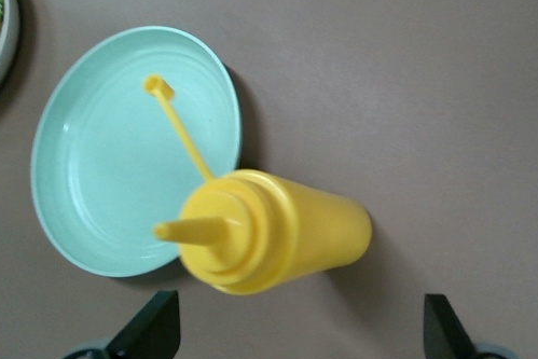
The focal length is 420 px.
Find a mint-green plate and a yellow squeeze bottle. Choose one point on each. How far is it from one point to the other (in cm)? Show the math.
Mint-green plate: at (112, 173), depth ≈ 34.5 cm
Yellow squeeze bottle: at (254, 230), depth ≈ 15.3 cm
Offset across the image ≈ 15.5 cm
Depth offset = 34.5 - 15.3 = 19.2 cm
Straight-line distance = sqrt(offset across the image^2 + depth offset^2) = sqrt(15.5^2 + 19.2^2) = 24.7 cm
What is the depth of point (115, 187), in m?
0.34
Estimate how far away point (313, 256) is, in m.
0.19
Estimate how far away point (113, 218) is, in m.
0.33
